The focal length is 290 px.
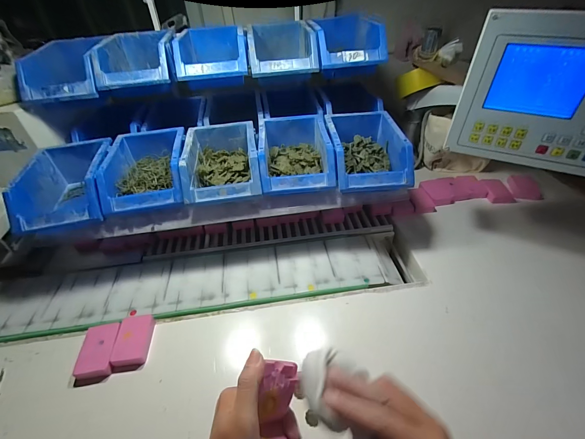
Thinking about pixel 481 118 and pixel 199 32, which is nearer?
pixel 481 118

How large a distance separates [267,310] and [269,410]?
0.617 ft

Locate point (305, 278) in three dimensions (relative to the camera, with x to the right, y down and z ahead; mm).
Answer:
(23, 101, 497)

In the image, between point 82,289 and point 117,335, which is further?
point 82,289

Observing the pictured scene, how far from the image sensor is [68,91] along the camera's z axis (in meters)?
0.494

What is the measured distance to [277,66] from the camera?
52.7 cm

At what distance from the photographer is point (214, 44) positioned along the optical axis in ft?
2.030

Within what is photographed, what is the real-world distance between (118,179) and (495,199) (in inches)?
29.85

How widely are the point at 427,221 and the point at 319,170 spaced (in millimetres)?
260

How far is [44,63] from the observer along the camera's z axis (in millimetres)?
532

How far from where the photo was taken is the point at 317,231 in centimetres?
59.7

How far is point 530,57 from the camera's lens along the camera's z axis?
0.377m

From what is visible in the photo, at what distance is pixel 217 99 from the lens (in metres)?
0.727

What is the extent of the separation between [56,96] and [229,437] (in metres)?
0.577

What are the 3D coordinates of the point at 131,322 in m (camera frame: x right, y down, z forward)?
(-0.244, 0.156, 0.441)

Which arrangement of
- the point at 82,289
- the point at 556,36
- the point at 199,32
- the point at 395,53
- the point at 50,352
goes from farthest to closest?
the point at 395,53 > the point at 199,32 > the point at 82,289 > the point at 50,352 > the point at 556,36

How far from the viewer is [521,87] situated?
1.301 ft

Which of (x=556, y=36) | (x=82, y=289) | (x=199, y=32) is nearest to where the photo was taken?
(x=556, y=36)

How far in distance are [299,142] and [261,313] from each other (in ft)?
1.124

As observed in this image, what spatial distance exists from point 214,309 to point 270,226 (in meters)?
0.212

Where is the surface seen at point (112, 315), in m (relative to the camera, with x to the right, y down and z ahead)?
(-0.288, 0.153, 0.465)

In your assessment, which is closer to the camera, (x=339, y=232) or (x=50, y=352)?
(x=50, y=352)

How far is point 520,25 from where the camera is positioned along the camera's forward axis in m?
0.361
